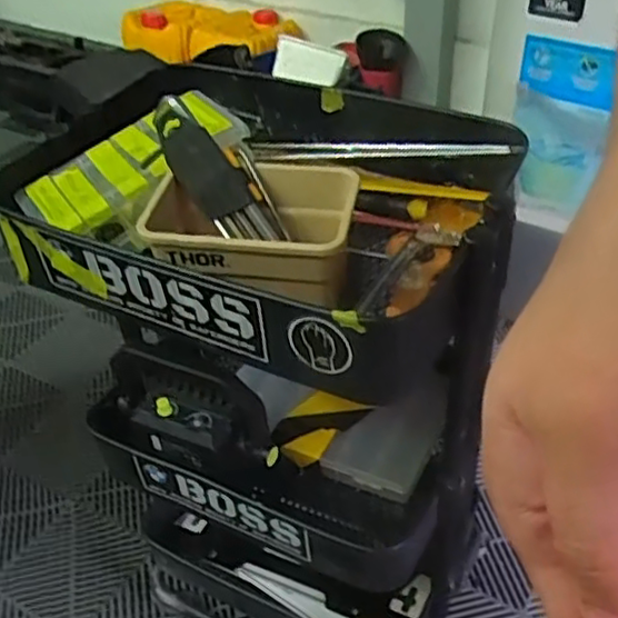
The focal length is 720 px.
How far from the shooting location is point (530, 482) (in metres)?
0.167

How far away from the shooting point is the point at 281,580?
966 mm

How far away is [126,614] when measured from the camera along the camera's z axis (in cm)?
109.1

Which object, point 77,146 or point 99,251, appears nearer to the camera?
point 99,251

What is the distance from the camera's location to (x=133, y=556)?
3.825 ft

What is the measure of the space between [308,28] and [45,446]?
112.0cm

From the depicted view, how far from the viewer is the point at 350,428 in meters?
0.830

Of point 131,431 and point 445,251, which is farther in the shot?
point 131,431

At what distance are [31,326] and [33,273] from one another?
41.60 inches

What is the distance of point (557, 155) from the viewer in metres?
1.225

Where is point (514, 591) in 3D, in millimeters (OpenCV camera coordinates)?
(326, 450, 1092)

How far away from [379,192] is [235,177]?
15.6 centimetres

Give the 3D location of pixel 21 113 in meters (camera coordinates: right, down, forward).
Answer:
(-0.897, -0.599, 2.422)

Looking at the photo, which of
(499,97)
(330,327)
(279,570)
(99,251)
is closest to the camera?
(330,327)

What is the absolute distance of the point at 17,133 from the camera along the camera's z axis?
2.506m

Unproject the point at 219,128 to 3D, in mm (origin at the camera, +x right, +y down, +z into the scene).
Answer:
(-75, -151, 647)

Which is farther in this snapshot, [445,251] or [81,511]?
[81,511]

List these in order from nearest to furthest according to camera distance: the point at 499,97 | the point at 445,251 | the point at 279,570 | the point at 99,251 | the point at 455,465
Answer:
the point at 99,251
the point at 445,251
the point at 455,465
the point at 279,570
the point at 499,97

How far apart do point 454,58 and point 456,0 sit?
14.1cm

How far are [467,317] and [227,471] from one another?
1.024ft

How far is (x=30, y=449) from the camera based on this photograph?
1.391 m

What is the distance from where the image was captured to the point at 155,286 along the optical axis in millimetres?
567

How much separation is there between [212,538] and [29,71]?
1767 millimetres
